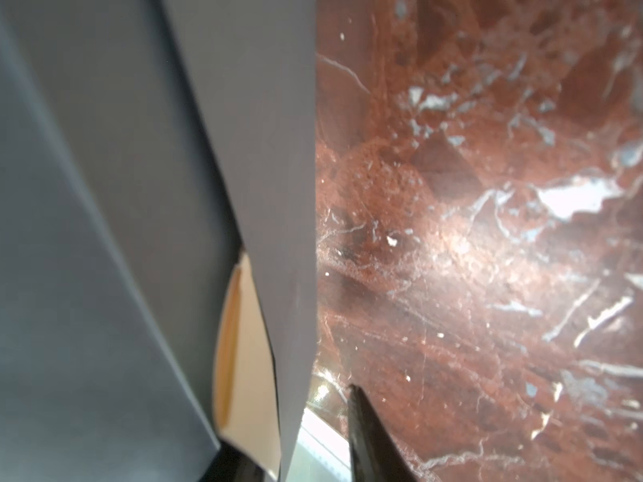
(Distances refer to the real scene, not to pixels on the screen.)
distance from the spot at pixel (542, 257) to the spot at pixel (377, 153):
86 mm
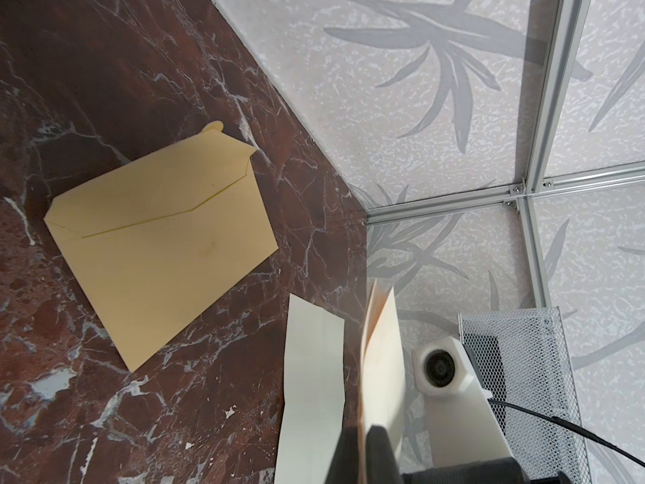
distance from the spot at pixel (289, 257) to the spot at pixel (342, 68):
278 mm
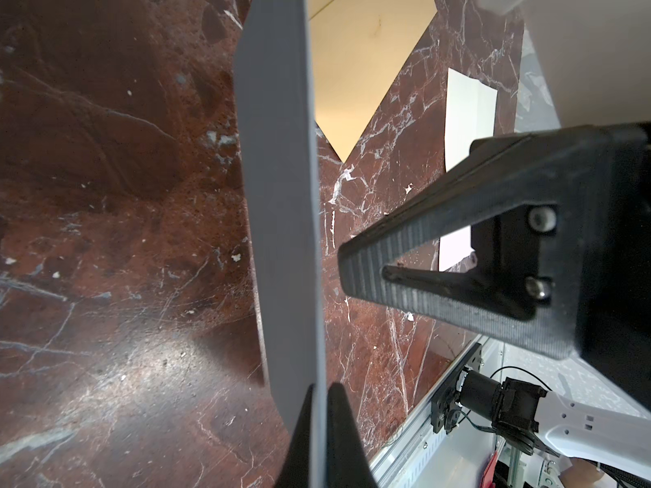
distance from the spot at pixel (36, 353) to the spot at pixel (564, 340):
214 mm
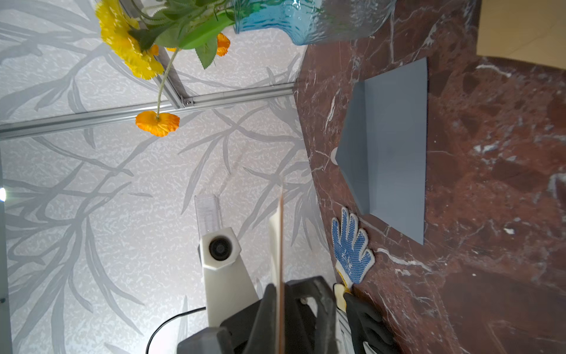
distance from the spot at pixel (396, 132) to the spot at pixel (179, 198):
630 mm
